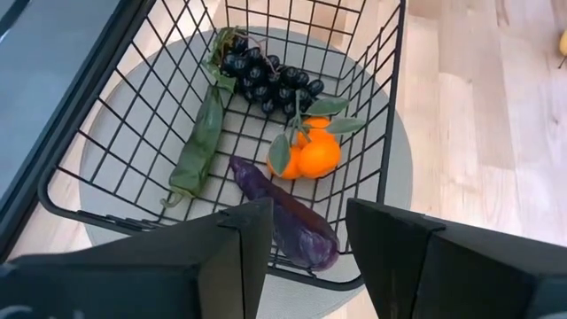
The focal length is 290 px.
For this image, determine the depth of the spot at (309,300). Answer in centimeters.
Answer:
28.4
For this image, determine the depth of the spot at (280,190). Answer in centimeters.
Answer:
28.9
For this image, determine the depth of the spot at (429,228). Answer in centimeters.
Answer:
6.2
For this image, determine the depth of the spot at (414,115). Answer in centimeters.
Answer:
40.3
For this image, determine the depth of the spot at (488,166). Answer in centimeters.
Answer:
37.1
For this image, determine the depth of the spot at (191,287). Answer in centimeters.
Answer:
3.5
